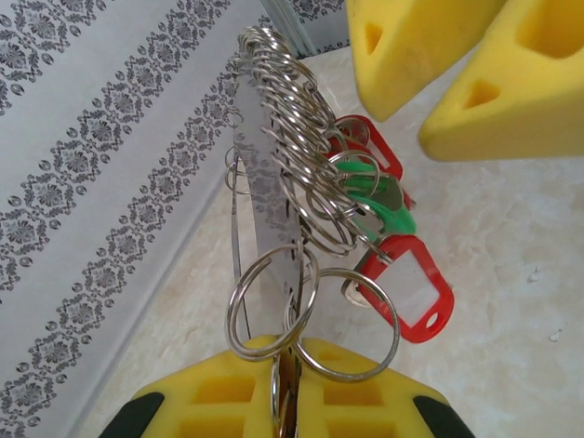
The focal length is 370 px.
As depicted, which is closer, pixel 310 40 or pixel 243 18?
pixel 243 18

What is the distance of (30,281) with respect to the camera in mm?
484

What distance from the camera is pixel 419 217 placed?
1.335 feet

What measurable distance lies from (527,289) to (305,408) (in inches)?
12.57

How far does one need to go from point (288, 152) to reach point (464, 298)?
30.3 centimetres

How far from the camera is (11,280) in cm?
46.7

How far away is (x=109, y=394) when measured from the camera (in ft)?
1.661

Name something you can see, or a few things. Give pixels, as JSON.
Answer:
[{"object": "keys", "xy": [366, 196]}, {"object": "green tag", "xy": [390, 215]}]

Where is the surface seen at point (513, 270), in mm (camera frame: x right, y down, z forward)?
(197, 45, 325)

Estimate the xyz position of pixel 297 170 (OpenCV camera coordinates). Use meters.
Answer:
(0.001, -0.011, 0.086)

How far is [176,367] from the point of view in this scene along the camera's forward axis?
1.539 feet

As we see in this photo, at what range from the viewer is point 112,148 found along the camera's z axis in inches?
21.92

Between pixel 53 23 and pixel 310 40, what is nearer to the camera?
pixel 53 23

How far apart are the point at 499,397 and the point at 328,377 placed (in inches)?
10.89

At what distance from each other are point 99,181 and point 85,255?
112 mm

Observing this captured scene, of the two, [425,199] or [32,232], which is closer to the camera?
[425,199]

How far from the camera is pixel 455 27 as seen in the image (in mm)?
87

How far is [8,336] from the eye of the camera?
46.8 cm
